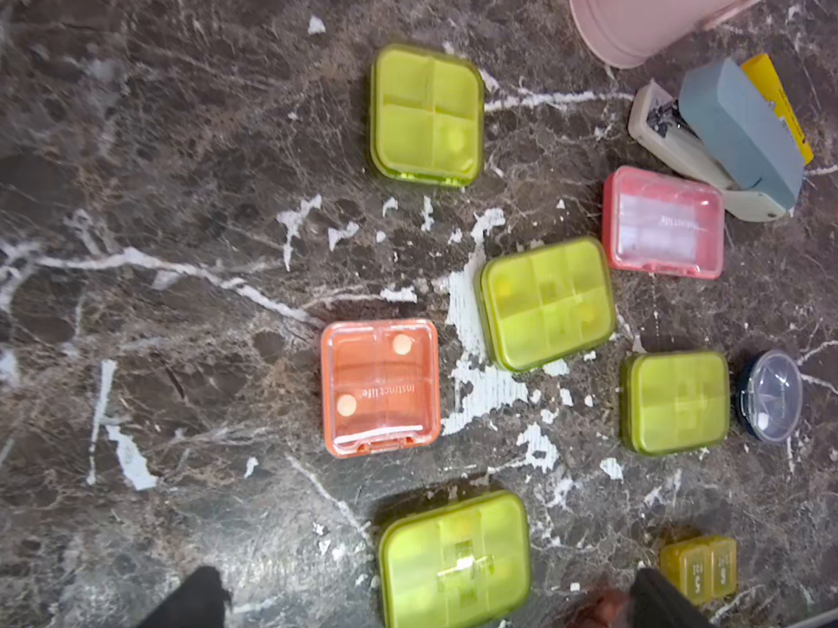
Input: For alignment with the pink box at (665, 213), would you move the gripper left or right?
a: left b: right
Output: b
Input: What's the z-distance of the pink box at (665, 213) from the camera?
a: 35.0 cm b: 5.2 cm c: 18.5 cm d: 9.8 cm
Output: a
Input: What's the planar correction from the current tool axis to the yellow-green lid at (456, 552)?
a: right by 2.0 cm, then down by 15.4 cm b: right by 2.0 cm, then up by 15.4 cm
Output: a
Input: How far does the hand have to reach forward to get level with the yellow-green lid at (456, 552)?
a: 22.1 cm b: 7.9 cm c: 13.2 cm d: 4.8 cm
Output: c
